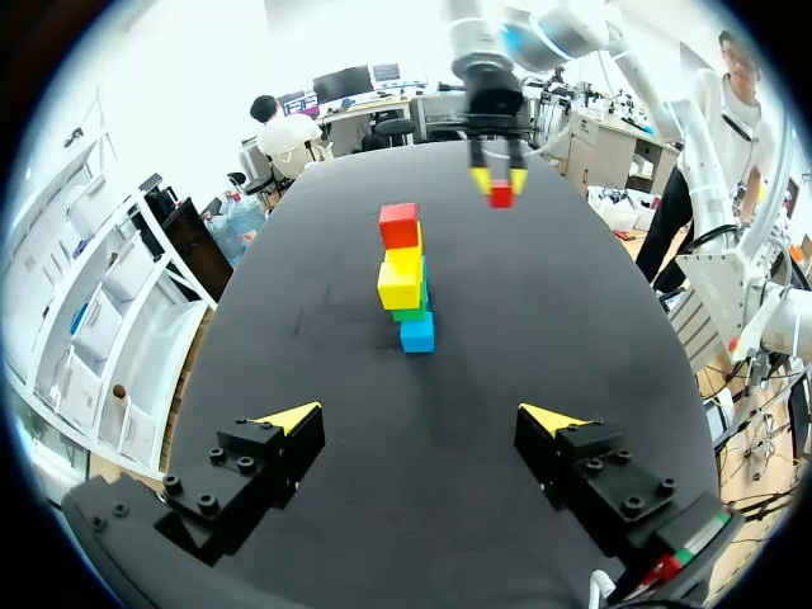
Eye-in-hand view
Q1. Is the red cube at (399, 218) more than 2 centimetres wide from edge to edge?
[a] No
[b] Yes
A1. b

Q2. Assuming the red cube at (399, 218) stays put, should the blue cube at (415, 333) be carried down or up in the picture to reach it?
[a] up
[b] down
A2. a

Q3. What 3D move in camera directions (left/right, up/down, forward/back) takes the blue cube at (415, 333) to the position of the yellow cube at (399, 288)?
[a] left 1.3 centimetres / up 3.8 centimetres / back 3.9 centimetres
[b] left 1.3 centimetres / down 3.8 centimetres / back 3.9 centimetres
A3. a

